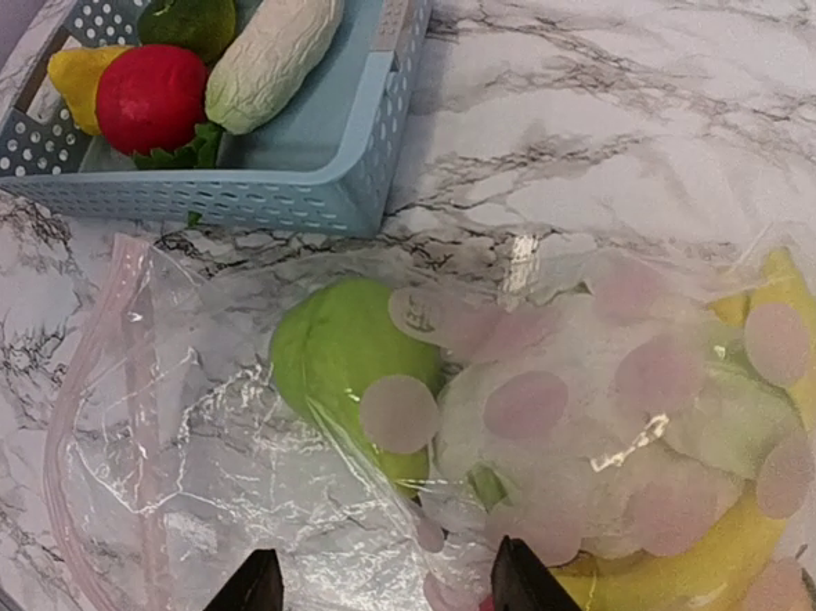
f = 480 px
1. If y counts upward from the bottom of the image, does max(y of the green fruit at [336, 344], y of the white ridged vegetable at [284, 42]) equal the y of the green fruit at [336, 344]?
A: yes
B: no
B
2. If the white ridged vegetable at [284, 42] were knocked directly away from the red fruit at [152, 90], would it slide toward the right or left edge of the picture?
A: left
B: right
B
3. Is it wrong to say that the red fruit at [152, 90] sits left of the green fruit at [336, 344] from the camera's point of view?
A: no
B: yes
A
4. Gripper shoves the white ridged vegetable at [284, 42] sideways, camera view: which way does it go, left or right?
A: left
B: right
A
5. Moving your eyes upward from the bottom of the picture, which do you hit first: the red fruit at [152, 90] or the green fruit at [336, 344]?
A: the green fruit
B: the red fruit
A
